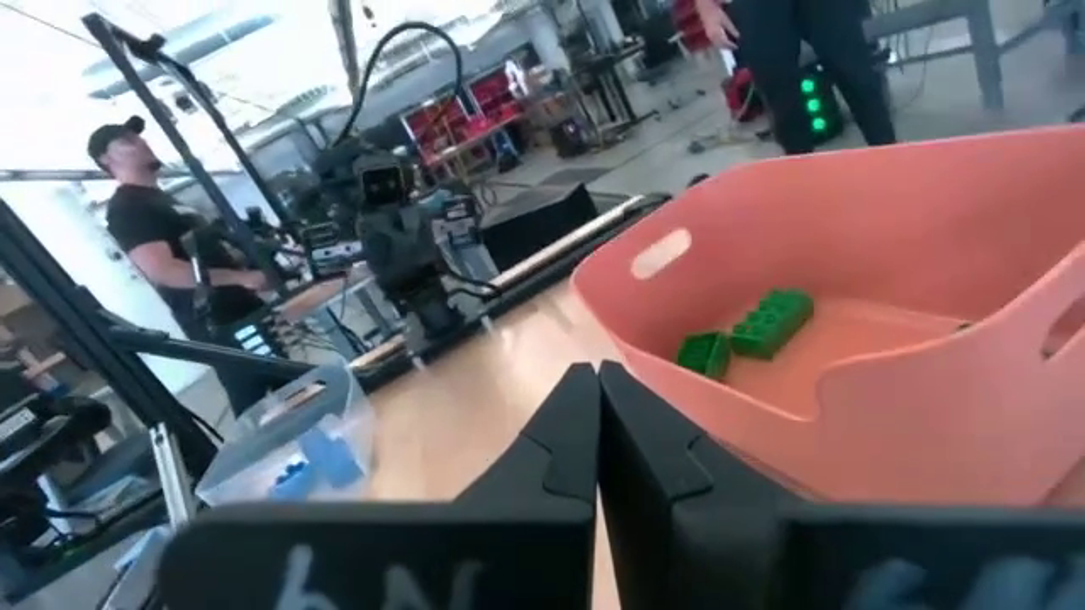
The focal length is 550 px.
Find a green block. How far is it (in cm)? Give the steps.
Position in the image: (706, 349)
Edge pixels: (683, 344), (728, 359)
Apparent size = √((728 - 683)² + (359 - 344)²) = 47 px
Physical size ≈ 3.6 cm
Distance = focal length × physical size / apparent size = 550 × 3.6 / 47 = 42.1 cm
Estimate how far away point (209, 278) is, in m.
2.026
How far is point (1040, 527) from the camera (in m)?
0.034
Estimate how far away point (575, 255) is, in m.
0.792
